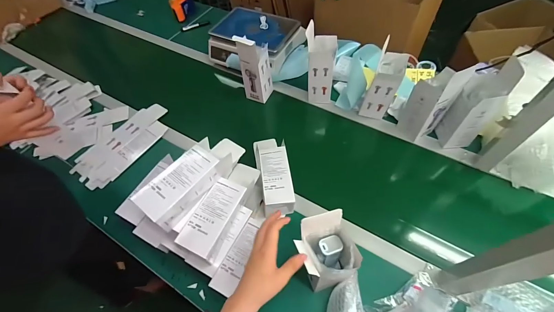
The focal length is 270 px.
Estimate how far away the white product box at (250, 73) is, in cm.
82.6
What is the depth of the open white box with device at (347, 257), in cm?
49.1
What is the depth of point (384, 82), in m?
0.700
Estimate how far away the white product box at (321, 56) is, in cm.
79.6
